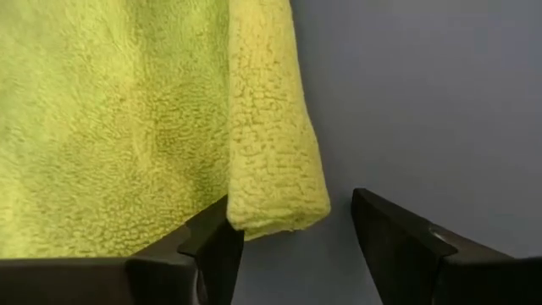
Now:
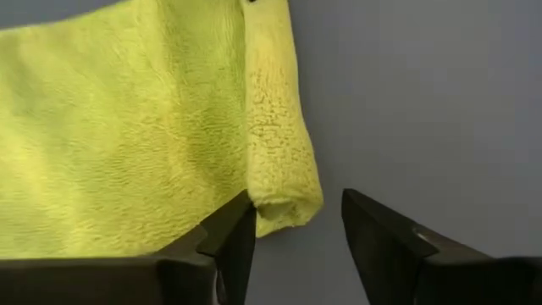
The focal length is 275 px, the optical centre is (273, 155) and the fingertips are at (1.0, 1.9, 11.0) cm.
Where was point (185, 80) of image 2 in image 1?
[152, 49]
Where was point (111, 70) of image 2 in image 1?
[63, 42]
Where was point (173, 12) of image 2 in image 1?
out of view
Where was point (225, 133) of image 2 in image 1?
[204, 113]
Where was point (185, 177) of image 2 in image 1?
[155, 170]
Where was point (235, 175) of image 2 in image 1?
[216, 166]
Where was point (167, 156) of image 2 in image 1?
[131, 145]
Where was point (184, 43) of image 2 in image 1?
[150, 4]
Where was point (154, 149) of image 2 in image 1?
[116, 137]
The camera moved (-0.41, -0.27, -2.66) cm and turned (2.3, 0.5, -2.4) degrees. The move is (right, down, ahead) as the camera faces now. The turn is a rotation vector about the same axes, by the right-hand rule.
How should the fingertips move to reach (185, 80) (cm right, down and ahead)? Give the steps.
In image 1: (152, 49)
Lens distortion: small
Without the rotation = (152, 49) rotated by (-2.3, -0.5, 2.4) degrees = (155, 56)
Parallax in x = 155 - 185 = -30 px
Pixels from centre = 155 - 273 = -118 px
Depth = (focal length · move right - pixels from centre · move ahead) / parallax = (275 · (-0.41) - (-118) · (-2.66)) / (-30) = (-112.75 - 313.88) / (-30) = -426.63 / (-30) = 14.2 cm
Right of the camera = (x - centre x) · depth / focal length = (185 - 273) · 14.2 / 275 = -4.5 cm
Down from the camera = (y - centre y) · depth / focal length = (80 - 155) · 14.2 / 275 = -3.9 cm
Offset = (right, down, depth) - fingertips = (-4.5, -3.9, 14.2) - (1.0, 1.9, 11.0) = (-5.5, -5.8, 3.2) cm
Between the fingers? no
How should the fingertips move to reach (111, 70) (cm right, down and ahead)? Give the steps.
In image 1: (63, 42)
Lens distortion: small
Without the rotation = (63, 42) rotated by (-2.3, -0.5, 2.4) degrees = (67, 45)
Parallax in x = 67 - 111 = -44 px
Pixels from centre = 67 - 273 = -206 px
Depth = (focal length · move right - pixels from centre · move ahead) / parallax = (275 · (-0.41) - (-206) · (-2.66)) / (-44) = (-112.75 - 547.96) / (-44) = -660.71 / (-44) = 15.0 cm
Right of the camera = (x - centre x) · depth / focal length = (111 - 273) · 15.0 / 275 = -8.8 cm
Down from the camera = (y - centre y) · depth / focal length = (70 - 155) · 15.0 / 275 = -4.6 cm
Offset = (right, down, depth) - fingertips = (-8.8, -4.6, 15.0) - (1.0, 1.9, 11.0) = (-9.8, -6.5, 4.0) cm
Between the fingers? no
